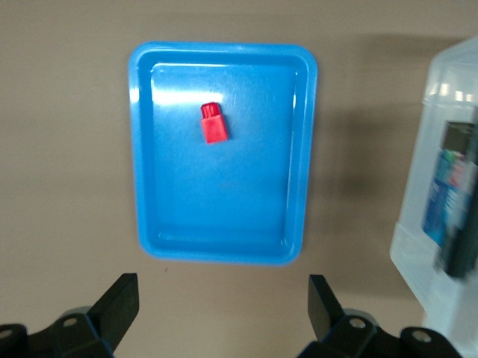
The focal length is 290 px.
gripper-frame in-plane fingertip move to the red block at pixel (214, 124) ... Left: 1.1 inches / up: 4.8 inches
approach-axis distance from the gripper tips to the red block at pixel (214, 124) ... 10.4 inches
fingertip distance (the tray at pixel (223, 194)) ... 12.3 inches
